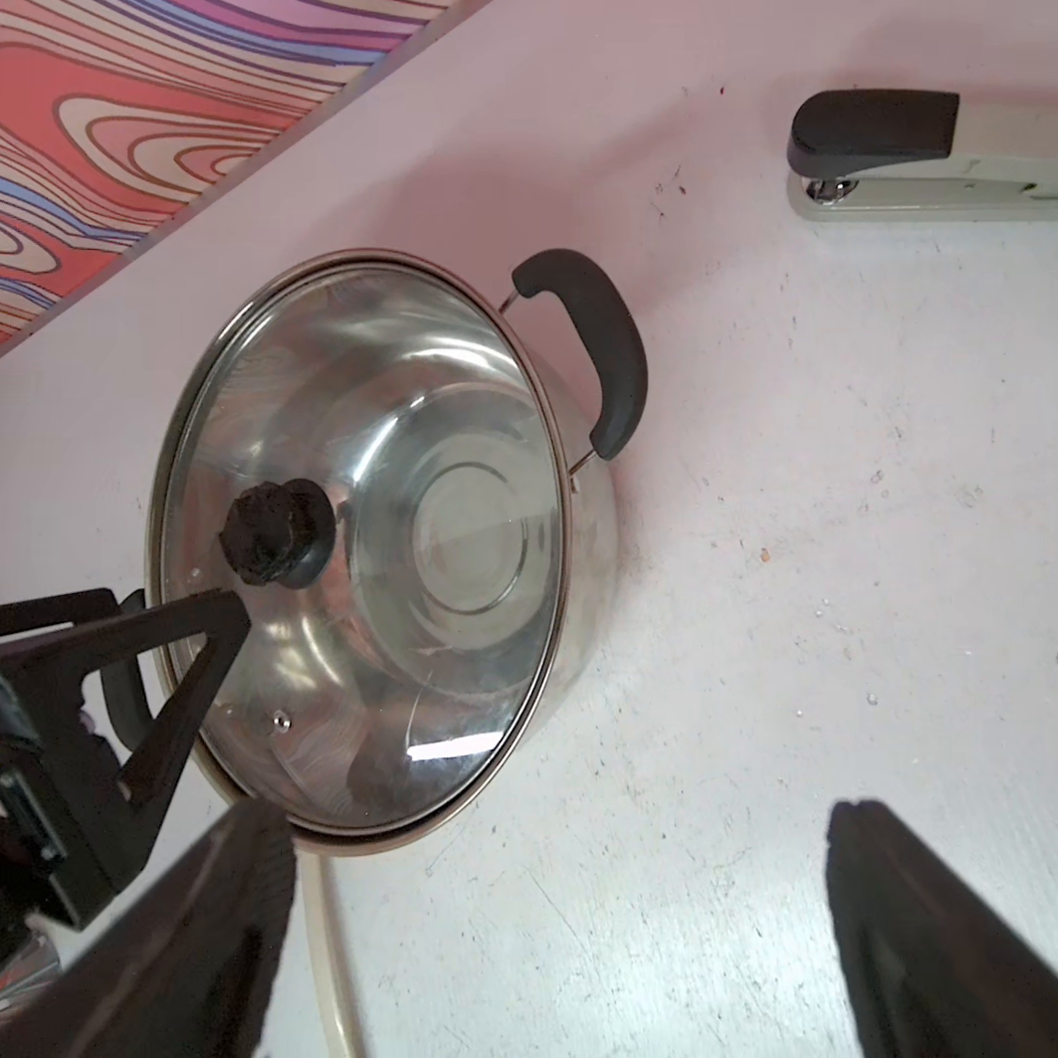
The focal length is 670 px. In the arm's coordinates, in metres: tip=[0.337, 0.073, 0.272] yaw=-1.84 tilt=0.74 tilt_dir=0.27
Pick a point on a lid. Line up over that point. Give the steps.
Lid: at (360, 471)
Going straight down, the gripper lands at: (800, 651)
Offset right in the image: about -0.275 m
Offset up in the image: about 0.095 m
Image right, in the arm's axes = (cos(yaw), sin(yaw)) = (cos(-1.84), sin(-1.84)) = (-0.266, -0.964)
Image up, in the arm's axes = (-sin(yaw), cos(yaw)) = (0.964, -0.266)
Move = offset right * image right + offset up * image up = -0.275 * (-0.266, -0.964) + 0.095 * (0.964, -0.266) = (0.165, 0.240) m
New position = tip + move = (0.337, 0.073) + (0.165, 0.240) = (0.502, 0.313) m
Distance to move = sqrt(0.165^2 + 0.240^2) = 0.291 m
Lined up before moving (within 0.02 m)? 0.291 >= 0.02, so no
